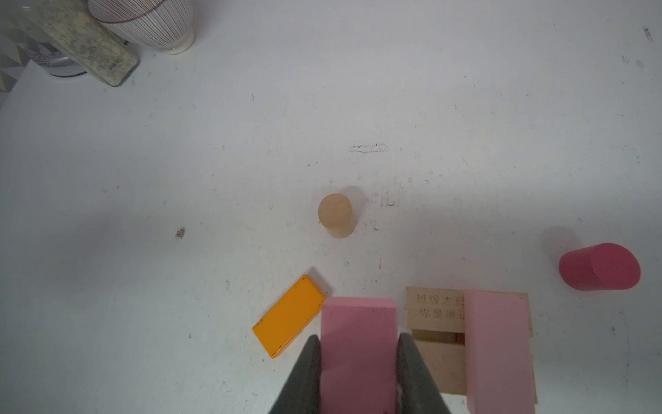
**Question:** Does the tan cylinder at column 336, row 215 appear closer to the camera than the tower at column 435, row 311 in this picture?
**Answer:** no

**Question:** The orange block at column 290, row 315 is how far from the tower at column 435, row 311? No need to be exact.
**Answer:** 11 cm

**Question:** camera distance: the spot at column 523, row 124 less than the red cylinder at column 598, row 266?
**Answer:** no

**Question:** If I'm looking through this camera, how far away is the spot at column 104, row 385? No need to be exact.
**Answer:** 20 cm

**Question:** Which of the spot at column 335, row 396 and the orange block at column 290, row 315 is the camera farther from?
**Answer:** the orange block at column 290, row 315

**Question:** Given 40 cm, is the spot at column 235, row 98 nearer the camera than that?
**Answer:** yes

